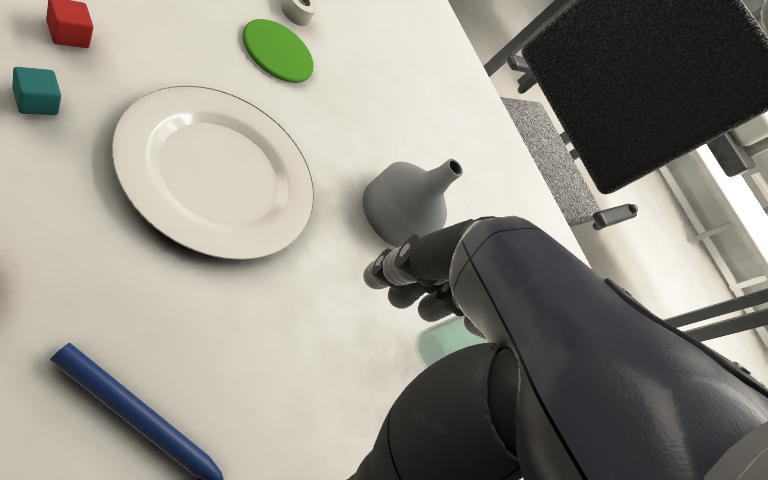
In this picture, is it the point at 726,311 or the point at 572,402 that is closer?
the point at 572,402

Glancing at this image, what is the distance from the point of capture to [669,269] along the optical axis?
10.724 feet

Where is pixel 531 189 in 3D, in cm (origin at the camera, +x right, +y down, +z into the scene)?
(28.2, -9.6, 87.9)

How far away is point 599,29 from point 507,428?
48.64 inches

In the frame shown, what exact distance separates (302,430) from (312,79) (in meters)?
0.446

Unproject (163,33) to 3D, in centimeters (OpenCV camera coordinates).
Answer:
(-24.4, -22.8, 50.8)

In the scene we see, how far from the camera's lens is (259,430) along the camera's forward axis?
389mm

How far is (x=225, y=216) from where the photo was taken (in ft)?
1.479

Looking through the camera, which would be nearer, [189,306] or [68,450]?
[68,450]

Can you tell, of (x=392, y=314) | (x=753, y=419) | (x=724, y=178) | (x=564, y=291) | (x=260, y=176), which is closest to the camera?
(x=753, y=419)

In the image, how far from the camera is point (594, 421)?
7.2 cm

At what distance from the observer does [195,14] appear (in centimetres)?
54.9

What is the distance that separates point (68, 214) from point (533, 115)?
4.925ft

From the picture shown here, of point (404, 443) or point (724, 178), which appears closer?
point (404, 443)

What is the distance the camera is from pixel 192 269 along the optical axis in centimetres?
41.3

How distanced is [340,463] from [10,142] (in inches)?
15.20

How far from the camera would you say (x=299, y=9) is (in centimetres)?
63.9

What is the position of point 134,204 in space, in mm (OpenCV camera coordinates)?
(-213, -30, 393)

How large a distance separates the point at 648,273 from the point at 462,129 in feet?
8.967

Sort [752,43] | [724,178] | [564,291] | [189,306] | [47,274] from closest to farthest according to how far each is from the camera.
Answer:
[564,291] < [47,274] < [189,306] < [752,43] < [724,178]

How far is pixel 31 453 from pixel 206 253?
0.183 metres

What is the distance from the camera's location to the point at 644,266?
3.014 m

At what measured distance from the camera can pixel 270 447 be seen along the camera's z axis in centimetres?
38.8
